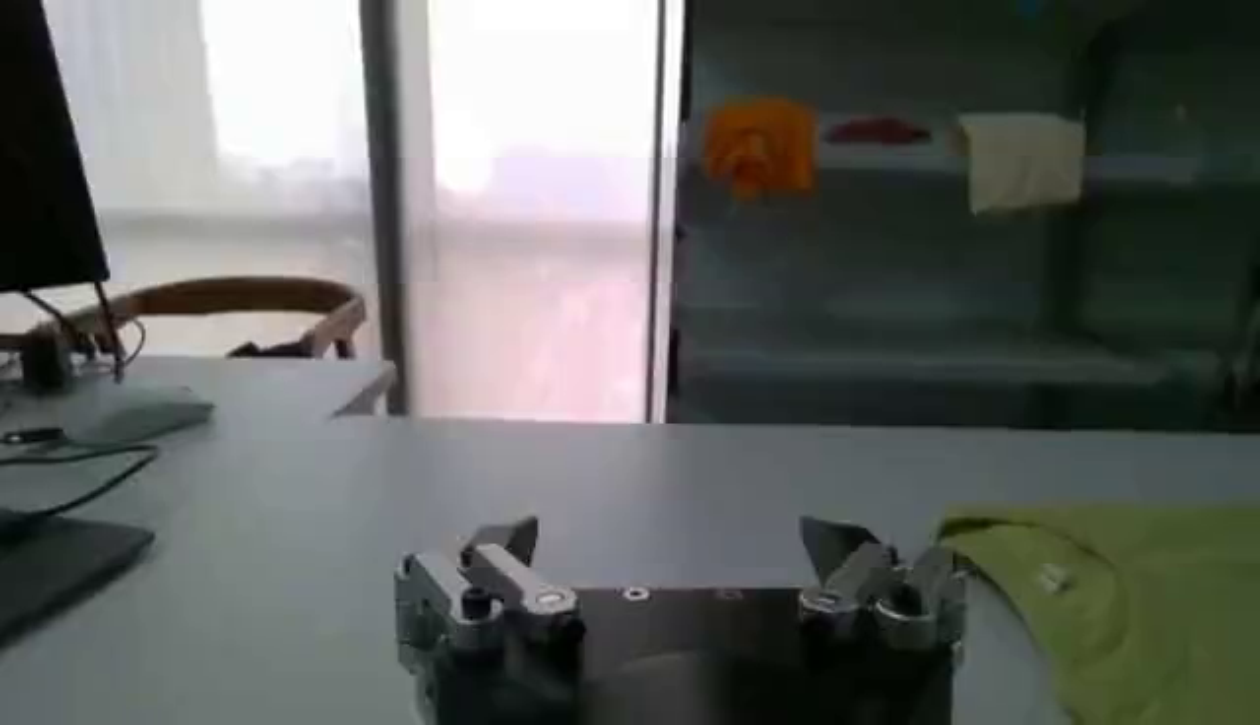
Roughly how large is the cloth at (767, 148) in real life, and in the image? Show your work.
Physical span ~ 17.8 cm
Endpoints: (705, 148), (814, 148)
Apparent span = 814 - 705 = 109 px
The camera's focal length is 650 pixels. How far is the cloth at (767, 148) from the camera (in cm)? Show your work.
Depth = focal length * physical span / apparent span = 650 * 17.8 / 109 = 106.1 cm
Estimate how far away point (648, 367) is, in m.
1.647
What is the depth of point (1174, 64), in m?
1.215
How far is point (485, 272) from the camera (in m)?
1.721
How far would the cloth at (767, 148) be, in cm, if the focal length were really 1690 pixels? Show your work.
Depth = focal length * physical span / apparent span = 1690 * 17.8 / 109 = 276.0 cm
